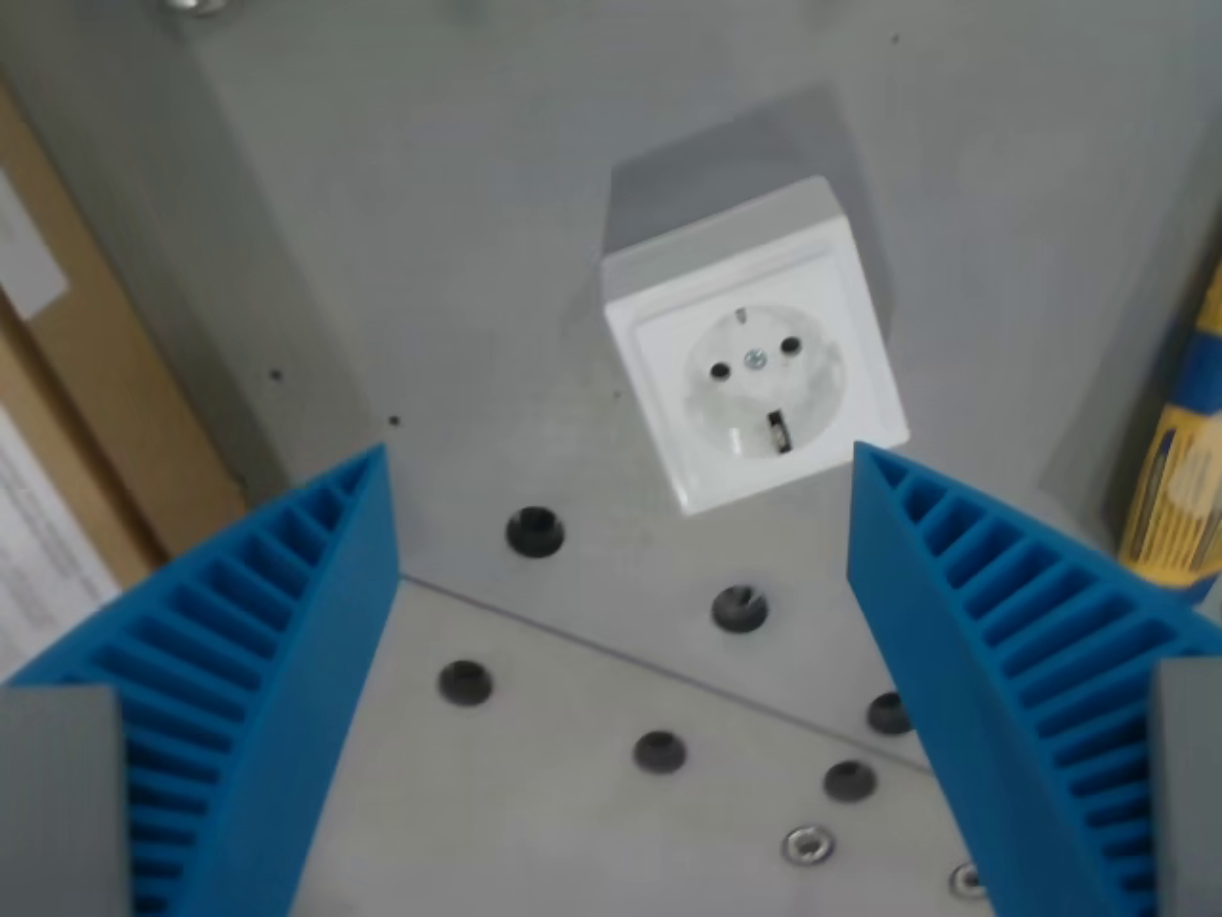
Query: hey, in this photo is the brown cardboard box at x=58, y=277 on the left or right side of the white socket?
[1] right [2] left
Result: [2]
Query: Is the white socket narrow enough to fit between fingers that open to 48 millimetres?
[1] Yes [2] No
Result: [2]
